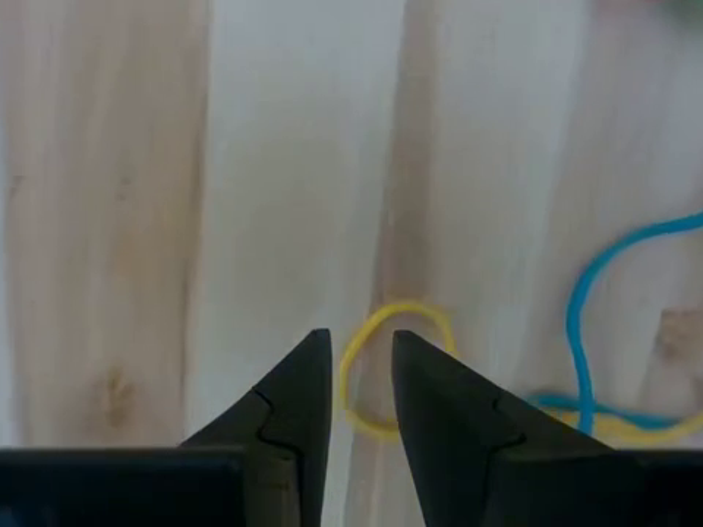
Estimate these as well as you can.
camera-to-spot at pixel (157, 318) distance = 4.4 in
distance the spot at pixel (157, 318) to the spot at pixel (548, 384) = 4.4 in
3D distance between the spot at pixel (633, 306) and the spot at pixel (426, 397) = 3.8 in
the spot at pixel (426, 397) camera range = 3.1 in
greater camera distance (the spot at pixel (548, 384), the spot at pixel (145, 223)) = The spot at pixel (548, 384)
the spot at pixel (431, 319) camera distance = 5.1 in
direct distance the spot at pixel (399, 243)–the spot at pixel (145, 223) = 2.4 in
